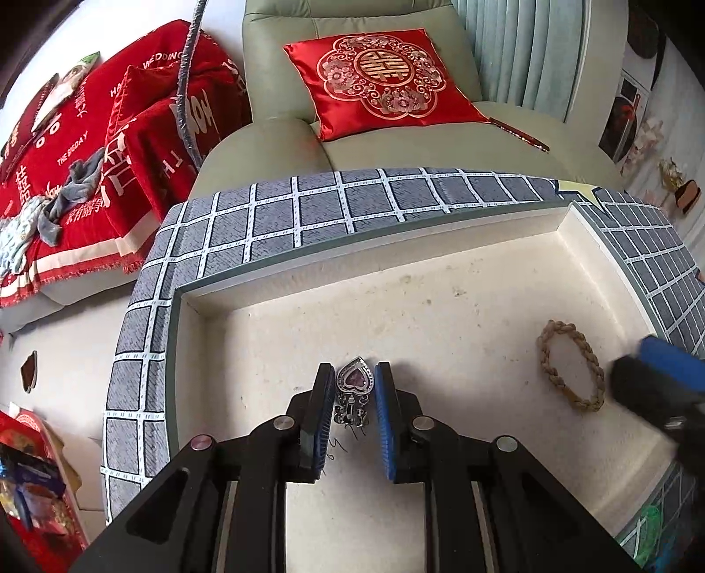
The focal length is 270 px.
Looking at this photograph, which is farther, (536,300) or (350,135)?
(350,135)

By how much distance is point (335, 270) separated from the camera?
156 mm

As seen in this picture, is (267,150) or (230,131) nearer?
(267,150)

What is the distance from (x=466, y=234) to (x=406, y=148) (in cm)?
37.6

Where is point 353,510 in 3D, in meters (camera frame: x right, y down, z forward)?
(-0.001, 0.095, 0.097)

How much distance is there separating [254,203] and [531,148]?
0.567 metres

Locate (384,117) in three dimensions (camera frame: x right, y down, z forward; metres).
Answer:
(0.061, -0.396, 0.488)

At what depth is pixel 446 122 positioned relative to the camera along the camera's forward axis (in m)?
0.505

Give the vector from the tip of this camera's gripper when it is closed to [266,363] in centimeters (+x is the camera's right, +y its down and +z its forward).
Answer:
(-4.8, -0.1, 0.8)

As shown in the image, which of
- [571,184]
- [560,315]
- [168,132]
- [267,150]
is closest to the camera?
[560,315]

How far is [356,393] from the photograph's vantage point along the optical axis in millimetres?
121

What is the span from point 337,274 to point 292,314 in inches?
1.38

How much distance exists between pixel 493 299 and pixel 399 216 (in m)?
0.096

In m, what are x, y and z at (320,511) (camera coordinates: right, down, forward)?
(-0.016, 0.097, 0.097)

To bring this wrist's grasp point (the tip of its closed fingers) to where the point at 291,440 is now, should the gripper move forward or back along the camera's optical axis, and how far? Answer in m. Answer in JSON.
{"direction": "back", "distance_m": 0.058}

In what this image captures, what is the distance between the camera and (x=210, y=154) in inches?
16.07

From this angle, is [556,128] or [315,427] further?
[556,128]

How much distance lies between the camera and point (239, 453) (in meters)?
0.067

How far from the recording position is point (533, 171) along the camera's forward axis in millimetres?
383

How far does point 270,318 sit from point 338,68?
25.11 inches

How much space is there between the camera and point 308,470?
0.064m

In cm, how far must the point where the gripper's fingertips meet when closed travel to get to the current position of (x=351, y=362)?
0.6

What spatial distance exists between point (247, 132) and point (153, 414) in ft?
1.748

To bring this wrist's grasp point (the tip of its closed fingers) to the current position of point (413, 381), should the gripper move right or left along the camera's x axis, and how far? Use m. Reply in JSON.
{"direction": "right", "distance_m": 0.029}

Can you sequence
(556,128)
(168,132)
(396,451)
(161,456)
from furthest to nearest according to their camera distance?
(556,128), (168,132), (161,456), (396,451)

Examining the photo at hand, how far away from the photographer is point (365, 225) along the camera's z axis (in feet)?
0.650

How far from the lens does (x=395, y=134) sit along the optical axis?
1.575 ft
